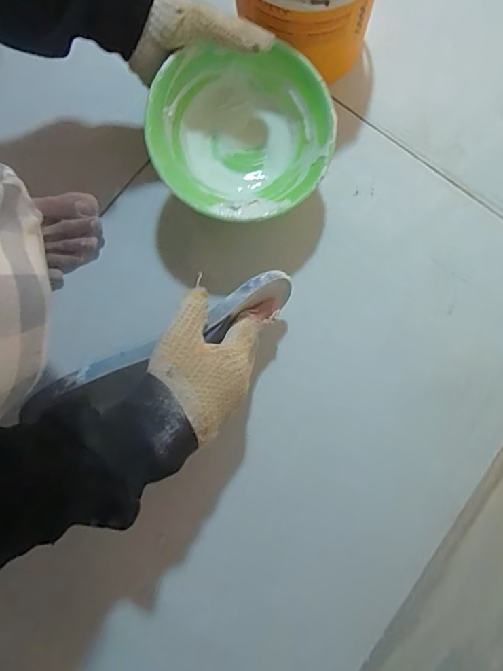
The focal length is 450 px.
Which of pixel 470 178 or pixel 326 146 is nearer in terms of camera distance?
pixel 326 146

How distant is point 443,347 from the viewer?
0.498m

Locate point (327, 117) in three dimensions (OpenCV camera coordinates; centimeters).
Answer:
(7.3, -20.8, 39.3)

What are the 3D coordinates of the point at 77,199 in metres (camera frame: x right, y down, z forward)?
(-0.176, -0.144, 0.458)

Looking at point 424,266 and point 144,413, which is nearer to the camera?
point 144,413

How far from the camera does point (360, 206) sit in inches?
19.18

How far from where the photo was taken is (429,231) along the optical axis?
47.9 cm

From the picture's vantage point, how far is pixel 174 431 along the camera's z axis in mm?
338

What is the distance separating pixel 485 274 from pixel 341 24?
0.301 metres

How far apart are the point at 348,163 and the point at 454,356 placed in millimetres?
244

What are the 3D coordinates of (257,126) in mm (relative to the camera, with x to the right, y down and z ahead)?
(7, -220, 440)

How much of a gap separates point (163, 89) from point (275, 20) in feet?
0.409

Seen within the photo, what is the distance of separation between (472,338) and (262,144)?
307 millimetres

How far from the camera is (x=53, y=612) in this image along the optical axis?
50.2 cm

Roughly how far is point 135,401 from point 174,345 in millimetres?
46

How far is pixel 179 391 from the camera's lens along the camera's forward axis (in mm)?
342

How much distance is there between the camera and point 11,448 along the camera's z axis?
0.325m

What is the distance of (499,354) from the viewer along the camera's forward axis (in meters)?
0.480

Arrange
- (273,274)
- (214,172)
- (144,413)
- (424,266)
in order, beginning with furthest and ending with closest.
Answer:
1. (424,266)
2. (214,172)
3. (273,274)
4. (144,413)

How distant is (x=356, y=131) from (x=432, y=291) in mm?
203

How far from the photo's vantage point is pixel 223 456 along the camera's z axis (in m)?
0.481

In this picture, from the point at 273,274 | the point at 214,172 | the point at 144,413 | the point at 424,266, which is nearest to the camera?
the point at 144,413

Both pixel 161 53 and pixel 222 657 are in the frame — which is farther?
pixel 222 657
